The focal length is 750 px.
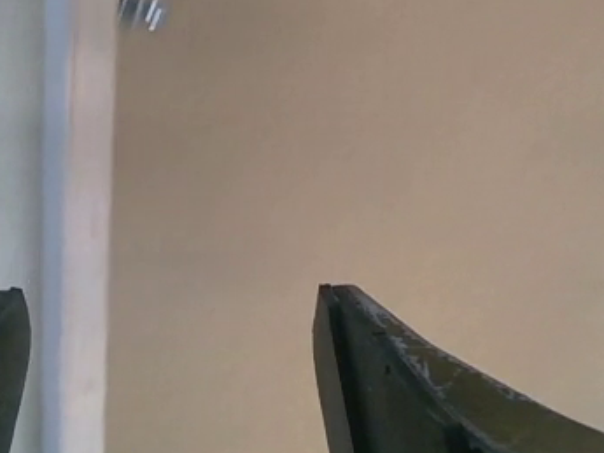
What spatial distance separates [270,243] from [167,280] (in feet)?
0.135

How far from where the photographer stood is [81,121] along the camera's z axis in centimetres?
21.8

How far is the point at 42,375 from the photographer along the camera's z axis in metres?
0.243

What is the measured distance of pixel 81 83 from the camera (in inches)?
8.44

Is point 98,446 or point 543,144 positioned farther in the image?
point 543,144

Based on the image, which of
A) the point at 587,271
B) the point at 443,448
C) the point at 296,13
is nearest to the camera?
the point at 443,448

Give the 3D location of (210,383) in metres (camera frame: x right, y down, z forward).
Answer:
(-0.035, 0.058, 0.282)

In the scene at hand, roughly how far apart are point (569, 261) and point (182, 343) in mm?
202

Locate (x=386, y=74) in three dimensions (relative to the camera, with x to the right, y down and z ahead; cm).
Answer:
(3.0, -5.6, 27.6)

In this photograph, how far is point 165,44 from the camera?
22.5cm

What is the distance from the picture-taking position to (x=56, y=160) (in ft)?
0.717

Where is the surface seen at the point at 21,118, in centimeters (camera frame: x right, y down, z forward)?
(-8.1, -3.1, 20.8)

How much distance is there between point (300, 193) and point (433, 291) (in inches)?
3.49

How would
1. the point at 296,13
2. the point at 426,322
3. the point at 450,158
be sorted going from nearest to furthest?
the point at 296,13 → the point at 450,158 → the point at 426,322

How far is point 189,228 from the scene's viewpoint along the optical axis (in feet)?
0.831

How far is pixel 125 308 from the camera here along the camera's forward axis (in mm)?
250

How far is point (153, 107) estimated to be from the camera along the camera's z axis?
230mm

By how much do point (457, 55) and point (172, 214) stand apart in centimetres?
12.7

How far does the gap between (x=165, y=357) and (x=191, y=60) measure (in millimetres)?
106

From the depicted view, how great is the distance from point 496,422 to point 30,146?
168 mm

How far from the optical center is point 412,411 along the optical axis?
0.313 ft

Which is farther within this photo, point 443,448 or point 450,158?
point 450,158

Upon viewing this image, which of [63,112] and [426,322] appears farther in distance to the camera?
[426,322]
